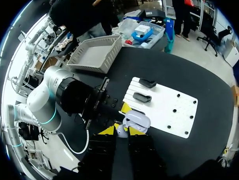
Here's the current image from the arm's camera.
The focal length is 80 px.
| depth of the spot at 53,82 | 19.0 centimeters |
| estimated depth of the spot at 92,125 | 33.8 centimeters |
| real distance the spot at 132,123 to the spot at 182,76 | 31.4 centimeters |
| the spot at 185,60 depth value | 29.7 centimeters |
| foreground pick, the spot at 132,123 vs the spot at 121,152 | The spot at 132,123 |
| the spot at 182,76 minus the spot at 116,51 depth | -14.7 centimeters |
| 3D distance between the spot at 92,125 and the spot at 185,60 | 55.7 centimeters |
